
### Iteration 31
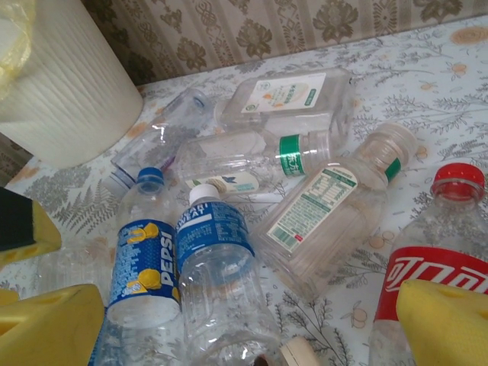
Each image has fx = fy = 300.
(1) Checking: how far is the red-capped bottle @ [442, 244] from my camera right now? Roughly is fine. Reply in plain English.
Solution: It's roughly 6 in from the lens.
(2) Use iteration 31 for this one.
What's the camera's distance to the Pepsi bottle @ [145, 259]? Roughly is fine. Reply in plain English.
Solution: 10 in or so.

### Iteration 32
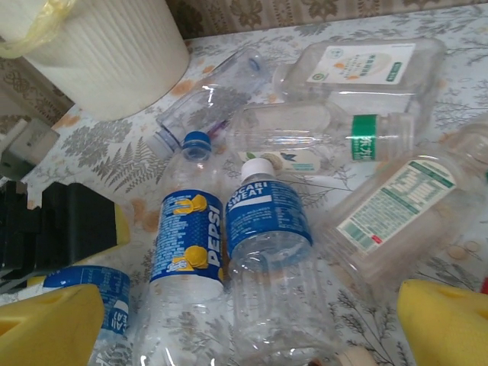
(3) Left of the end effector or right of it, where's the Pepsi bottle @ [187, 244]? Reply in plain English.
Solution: Going by the photo, left.

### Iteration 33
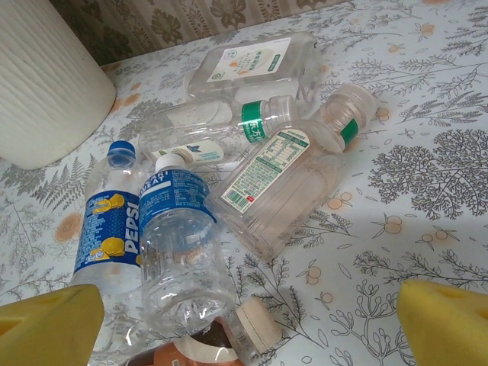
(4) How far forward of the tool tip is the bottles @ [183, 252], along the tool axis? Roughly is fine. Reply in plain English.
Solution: Approx. 4 in.
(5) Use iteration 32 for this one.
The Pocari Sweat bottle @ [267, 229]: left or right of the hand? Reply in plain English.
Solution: The answer is right.

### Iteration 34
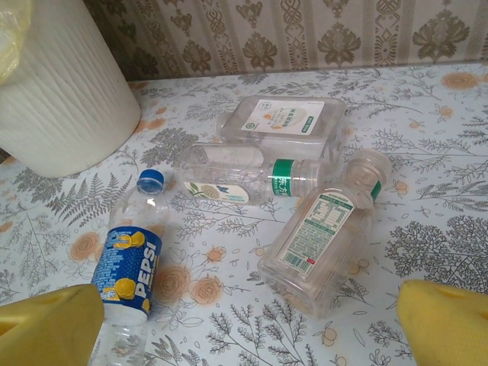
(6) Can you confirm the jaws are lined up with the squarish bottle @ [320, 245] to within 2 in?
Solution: No
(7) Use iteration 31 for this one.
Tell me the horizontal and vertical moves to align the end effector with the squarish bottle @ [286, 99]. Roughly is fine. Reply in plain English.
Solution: Go 2 in right and 1 in up.
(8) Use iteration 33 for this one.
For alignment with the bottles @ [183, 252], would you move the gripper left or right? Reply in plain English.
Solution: Should be left.
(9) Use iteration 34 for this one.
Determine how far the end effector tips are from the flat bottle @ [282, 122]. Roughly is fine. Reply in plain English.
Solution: That's about 11 in.
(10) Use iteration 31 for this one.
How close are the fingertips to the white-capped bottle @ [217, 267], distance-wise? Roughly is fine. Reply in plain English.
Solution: 5 in from the fingertips.
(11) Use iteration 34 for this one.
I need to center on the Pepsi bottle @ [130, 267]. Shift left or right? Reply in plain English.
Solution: Confirmed: left.
